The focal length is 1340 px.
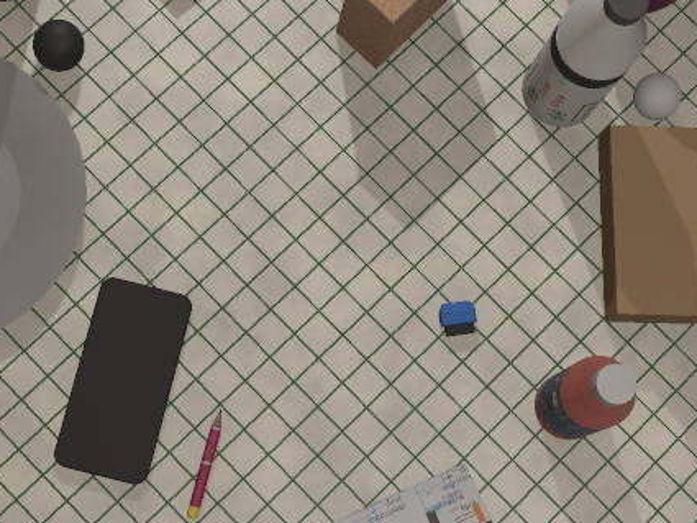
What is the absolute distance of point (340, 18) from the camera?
44.60 inches

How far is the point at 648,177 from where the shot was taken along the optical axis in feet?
3.69

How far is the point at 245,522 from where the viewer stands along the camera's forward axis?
1.05 metres

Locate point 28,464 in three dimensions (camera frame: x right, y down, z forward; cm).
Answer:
(-25.4, 16.2, 104.6)

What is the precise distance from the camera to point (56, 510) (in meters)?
1.04

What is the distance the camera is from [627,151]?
1129 mm

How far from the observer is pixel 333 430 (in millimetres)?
1081

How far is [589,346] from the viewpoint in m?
1.12

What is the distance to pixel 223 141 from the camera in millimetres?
1127

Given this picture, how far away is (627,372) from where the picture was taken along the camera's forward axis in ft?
3.23

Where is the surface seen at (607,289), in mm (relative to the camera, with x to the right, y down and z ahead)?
(215, 23, 1123)

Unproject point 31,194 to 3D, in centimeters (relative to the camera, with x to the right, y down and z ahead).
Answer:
(-26.0, -5.5, 109.0)
